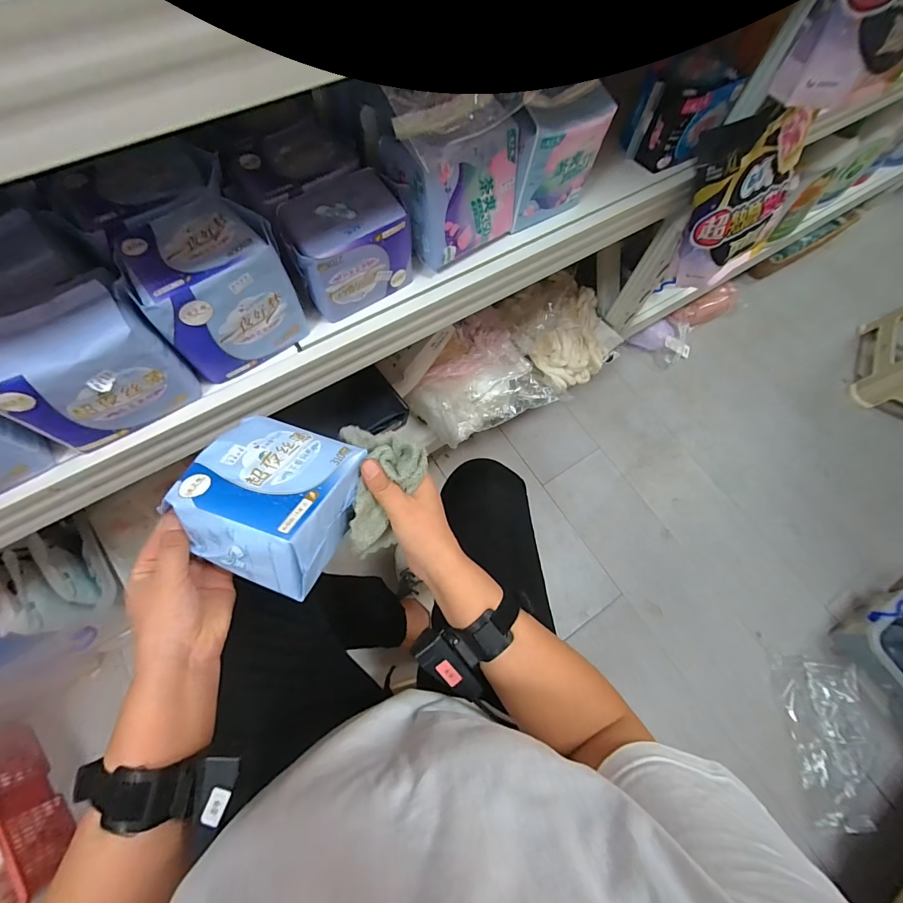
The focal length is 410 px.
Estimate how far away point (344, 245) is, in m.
0.407
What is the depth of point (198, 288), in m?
0.357
